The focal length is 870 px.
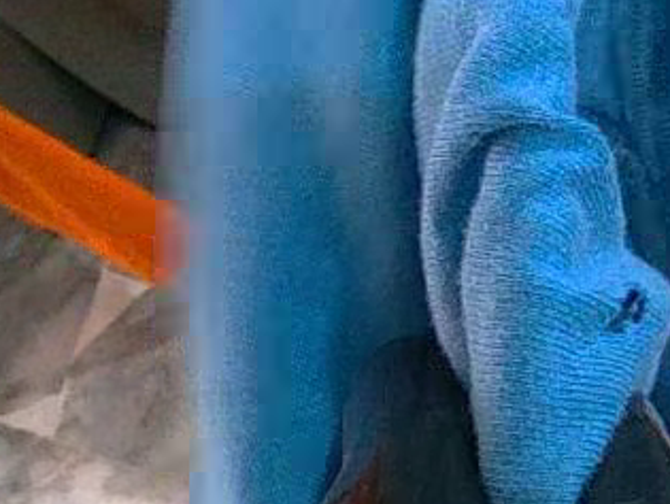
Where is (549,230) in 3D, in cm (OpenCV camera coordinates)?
(1.7, -0.2, 6.8)

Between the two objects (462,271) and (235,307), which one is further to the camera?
(235,307)

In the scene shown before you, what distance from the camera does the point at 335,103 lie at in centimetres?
10.2

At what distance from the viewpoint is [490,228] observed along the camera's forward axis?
0.070 metres

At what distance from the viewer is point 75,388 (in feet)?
3.781

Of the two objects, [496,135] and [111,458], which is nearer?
[496,135]

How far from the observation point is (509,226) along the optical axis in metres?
0.068

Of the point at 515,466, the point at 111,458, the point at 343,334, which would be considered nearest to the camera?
the point at 515,466

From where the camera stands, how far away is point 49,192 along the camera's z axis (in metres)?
0.929

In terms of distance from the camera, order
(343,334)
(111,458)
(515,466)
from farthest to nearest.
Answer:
(111,458), (343,334), (515,466)

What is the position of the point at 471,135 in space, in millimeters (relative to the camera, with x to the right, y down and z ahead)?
(12, -10, 75)

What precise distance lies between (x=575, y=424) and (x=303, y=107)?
5.4cm

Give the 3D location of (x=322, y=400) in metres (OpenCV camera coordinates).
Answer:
(-0.001, 0.018, 0.101)

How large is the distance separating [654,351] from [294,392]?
0.148ft

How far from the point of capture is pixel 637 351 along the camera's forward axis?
0.222 feet

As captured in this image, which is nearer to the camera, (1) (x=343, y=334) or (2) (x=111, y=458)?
(1) (x=343, y=334)

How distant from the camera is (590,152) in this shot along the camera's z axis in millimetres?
73

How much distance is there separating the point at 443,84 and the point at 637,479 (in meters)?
0.042

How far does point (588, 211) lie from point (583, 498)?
24 millimetres

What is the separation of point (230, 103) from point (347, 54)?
0.050 ft

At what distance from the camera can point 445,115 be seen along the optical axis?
0.078m

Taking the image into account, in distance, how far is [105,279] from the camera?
1.228 m
